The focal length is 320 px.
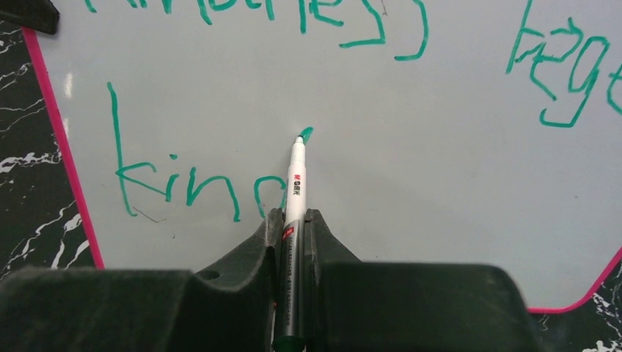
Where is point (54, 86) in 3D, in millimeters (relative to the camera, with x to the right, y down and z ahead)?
(-142, -52, 174)

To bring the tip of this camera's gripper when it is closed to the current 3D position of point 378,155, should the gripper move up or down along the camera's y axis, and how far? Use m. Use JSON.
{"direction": "up", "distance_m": 0.033}

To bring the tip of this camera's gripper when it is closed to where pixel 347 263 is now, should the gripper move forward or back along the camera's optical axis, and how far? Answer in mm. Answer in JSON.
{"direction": "back", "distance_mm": 114}

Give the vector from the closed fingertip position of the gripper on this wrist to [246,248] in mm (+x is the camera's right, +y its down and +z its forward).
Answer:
(-12, 3, -54)

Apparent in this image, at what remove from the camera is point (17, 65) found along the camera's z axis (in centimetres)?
39.7

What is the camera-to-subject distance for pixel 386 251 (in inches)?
9.67

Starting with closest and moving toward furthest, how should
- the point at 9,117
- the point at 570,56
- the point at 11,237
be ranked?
1. the point at 570,56
2. the point at 11,237
3. the point at 9,117

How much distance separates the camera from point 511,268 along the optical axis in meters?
0.26

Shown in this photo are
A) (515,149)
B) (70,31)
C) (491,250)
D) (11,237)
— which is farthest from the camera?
(11,237)

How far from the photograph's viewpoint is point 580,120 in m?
0.20

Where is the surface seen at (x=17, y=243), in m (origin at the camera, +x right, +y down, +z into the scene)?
(-0.274, 0.060, 0.293)

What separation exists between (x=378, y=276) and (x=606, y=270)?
33.9 centimetres

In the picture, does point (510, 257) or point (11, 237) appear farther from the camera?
point (11, 237)

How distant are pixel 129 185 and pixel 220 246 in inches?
2.97

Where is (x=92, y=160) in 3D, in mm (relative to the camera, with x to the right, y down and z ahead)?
(-137, -12, 197)

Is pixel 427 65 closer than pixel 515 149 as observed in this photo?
Yes

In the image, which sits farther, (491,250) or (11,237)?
(11,237)

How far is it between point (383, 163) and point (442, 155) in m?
0.04

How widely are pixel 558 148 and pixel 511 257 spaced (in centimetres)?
9.6

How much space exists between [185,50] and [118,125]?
62 mm

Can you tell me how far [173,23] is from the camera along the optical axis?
0.17 m

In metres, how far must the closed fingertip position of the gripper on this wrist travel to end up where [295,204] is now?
0.008

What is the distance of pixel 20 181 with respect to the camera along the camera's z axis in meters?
0.32

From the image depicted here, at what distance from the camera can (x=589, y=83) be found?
190 mm

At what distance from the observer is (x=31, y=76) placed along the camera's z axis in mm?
390

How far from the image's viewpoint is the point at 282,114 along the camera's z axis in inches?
7.48

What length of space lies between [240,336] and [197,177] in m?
0.17
